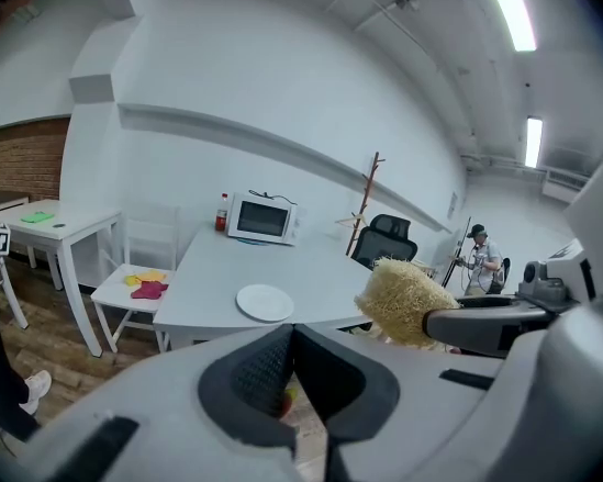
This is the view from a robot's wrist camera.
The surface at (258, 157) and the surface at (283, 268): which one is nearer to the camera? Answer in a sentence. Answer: Pretty sure it's the surface at (283, 268).
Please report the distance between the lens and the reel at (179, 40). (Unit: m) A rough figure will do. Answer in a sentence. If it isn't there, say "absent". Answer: absent
